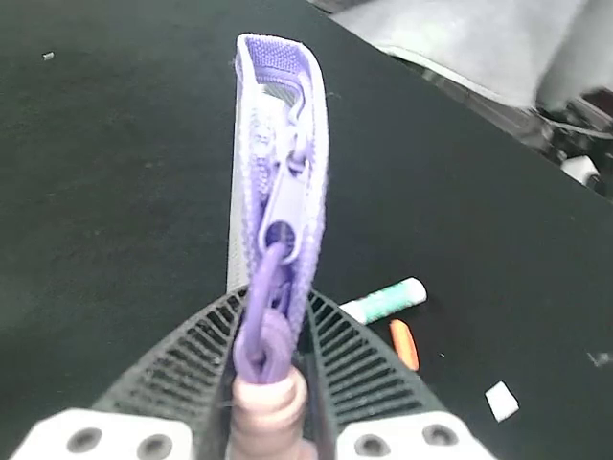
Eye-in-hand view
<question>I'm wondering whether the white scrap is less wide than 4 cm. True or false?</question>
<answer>True.</answer>
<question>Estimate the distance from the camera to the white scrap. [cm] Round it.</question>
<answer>Somewhere near 36 cm.</answer>
